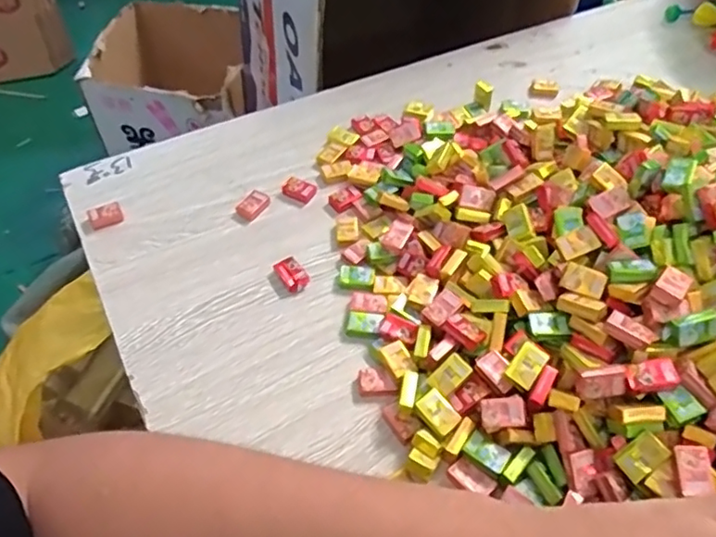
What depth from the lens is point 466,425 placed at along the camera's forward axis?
37.3cm

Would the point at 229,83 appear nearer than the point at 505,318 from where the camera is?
No

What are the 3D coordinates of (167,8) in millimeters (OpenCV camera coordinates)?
(-431, -587, 1374)

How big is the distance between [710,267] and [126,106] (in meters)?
1.146

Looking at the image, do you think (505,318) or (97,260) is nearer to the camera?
(505,318)

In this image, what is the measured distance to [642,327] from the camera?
1.156 ft

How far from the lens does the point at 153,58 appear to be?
1468 millimetres

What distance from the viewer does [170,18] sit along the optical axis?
1.396 meters

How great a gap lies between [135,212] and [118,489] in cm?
28.5

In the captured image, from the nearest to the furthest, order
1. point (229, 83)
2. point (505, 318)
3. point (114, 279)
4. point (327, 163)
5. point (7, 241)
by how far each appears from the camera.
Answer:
point (505, 318), point (114, 279), point (327, 163), point (229, 83), point (7, 241)

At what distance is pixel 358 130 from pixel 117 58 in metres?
0.963

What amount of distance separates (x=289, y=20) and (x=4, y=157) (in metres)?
1.139

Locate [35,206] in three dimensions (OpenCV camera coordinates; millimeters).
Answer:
(-749, -145, 1414)

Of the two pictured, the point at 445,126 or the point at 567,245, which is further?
the point at 445,126

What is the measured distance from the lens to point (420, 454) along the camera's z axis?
0.359m

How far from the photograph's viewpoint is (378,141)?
563 millimetres

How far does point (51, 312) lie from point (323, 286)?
1.512 feet

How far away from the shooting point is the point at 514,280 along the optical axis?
0.405 metres

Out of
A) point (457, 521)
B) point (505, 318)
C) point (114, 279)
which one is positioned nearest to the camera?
point (457, 521)

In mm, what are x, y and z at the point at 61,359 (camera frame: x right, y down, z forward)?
(-334, 103, 686)

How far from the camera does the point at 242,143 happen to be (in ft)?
1.875

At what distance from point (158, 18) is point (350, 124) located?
1.021 m

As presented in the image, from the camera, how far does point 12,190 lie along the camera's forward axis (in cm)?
146.4
